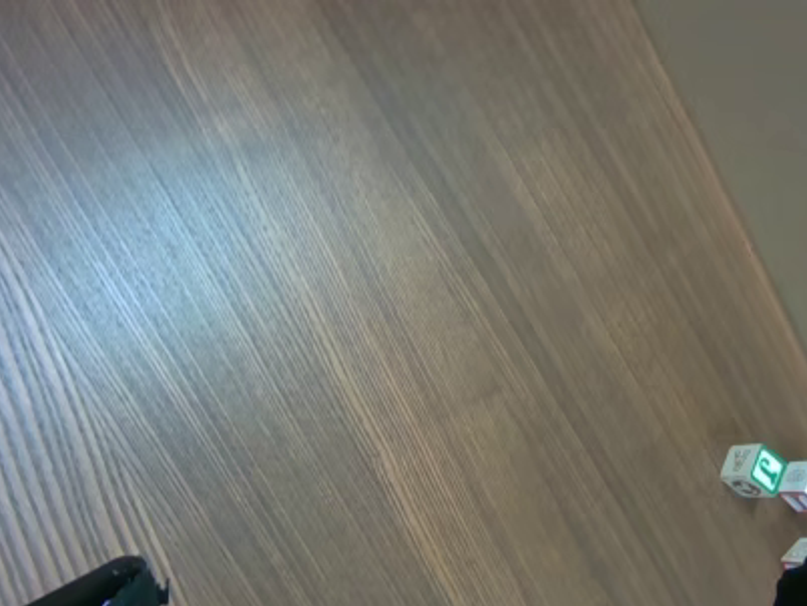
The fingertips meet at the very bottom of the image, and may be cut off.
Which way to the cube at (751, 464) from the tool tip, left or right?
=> right
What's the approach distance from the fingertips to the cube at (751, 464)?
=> 0.335 meters
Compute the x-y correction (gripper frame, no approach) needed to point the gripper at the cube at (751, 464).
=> 0.204 meters to the right, then 0.211 meters down
